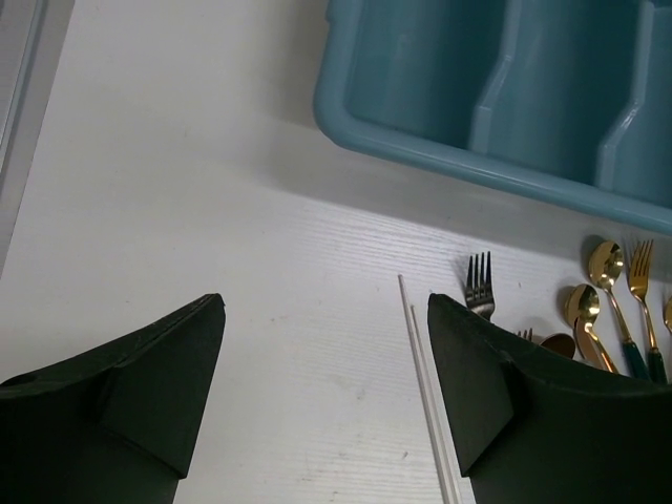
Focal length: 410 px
[request] Where, left or right, would the dark green handle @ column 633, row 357 be in a top-bottom flipped copy of the picture?
[reply] right
[request] The dark green handle would linger in the frame longest under a pan in which direction, right or left?
[reply] right
